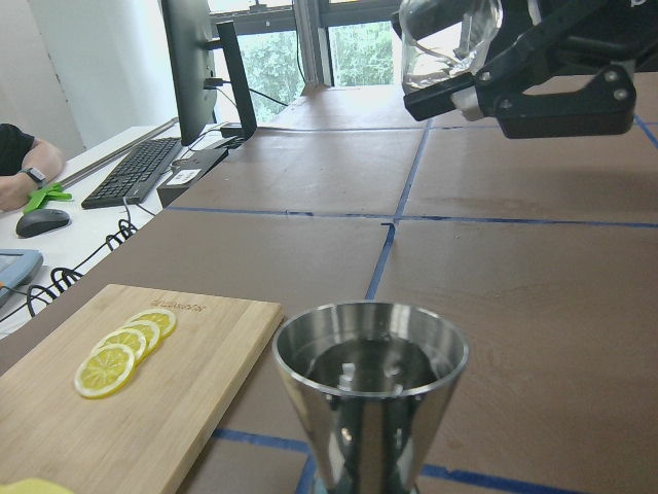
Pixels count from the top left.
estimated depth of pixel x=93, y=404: 42.6 centimetres
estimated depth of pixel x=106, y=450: 38.2 centimetres
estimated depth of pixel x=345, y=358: 18.6 centimetres
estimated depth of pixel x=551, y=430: 37.4 centimetres
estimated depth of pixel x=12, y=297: 80.7 centimetres
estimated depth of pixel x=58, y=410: 42.5 centimetres
